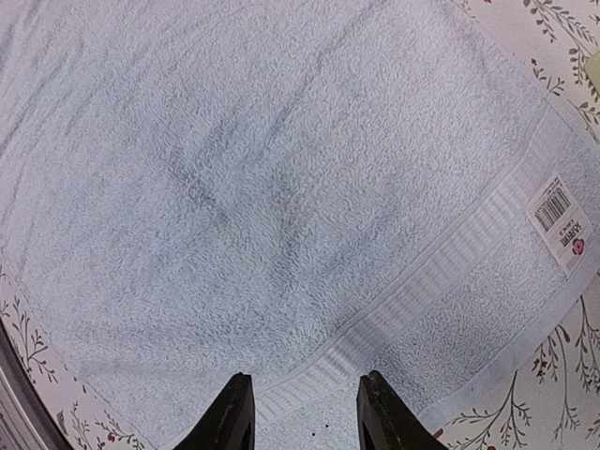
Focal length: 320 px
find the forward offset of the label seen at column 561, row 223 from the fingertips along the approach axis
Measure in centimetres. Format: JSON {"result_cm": 5.6}
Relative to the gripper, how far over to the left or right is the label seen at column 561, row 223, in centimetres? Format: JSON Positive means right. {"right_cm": 13.7}
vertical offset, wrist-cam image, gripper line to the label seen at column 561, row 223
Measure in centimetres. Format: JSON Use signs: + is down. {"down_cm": -3.1}
